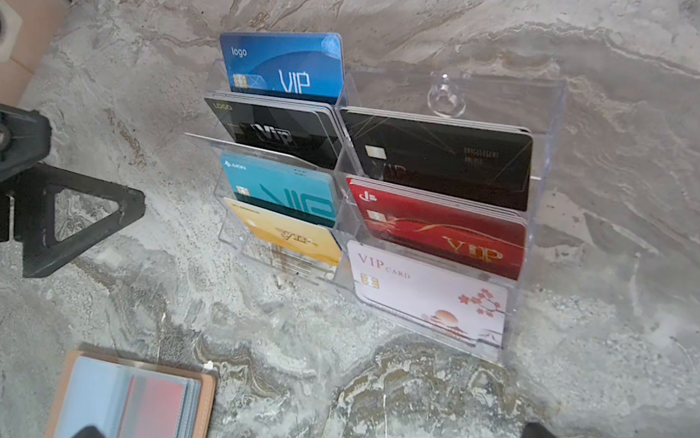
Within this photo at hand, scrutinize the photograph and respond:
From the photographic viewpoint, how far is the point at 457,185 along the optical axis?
0.216 meters

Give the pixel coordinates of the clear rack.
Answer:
(538, 112)

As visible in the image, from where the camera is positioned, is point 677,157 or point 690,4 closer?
point 677,157

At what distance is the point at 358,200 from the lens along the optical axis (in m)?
0.232

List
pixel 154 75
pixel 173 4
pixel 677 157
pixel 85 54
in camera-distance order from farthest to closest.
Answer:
pixel 85 54, pixel 173 4, pixel 154 75, pixel 677 157

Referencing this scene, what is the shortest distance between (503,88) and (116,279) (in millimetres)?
351

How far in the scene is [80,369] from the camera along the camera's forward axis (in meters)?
0.333

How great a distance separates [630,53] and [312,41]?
0.197 m

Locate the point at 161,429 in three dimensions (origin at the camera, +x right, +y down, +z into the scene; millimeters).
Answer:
(-133, 137, 286)

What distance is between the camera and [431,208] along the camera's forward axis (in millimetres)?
205

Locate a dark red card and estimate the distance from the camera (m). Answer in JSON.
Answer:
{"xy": [157, 426], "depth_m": 0.288}

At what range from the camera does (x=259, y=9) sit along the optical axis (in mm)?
420

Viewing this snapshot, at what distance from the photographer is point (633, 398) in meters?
0.217

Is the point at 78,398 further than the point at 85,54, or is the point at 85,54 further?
the point at 85,54

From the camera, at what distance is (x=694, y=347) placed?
0.708ft

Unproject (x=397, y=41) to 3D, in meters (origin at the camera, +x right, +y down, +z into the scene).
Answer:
(0.036, -0.134, 0.341)

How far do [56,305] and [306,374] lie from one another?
0.279 m

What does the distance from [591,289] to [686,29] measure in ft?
0.518

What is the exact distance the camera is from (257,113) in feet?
0.793
